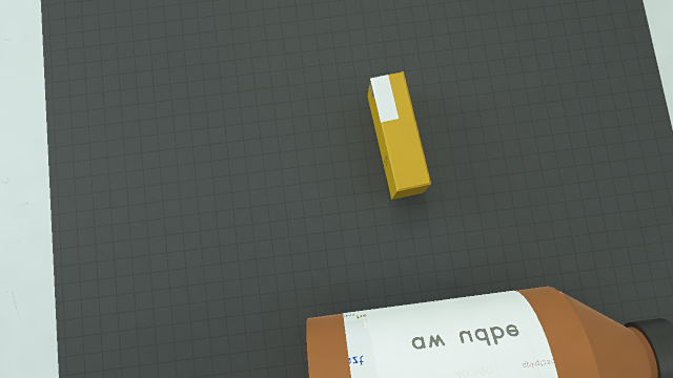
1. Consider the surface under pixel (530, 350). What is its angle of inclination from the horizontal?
24°.
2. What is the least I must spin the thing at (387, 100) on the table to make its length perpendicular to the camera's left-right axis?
11°.
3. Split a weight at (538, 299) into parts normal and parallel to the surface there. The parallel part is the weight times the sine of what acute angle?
64°.
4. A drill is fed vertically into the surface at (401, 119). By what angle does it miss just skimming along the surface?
90°.
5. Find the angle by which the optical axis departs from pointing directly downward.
9°.
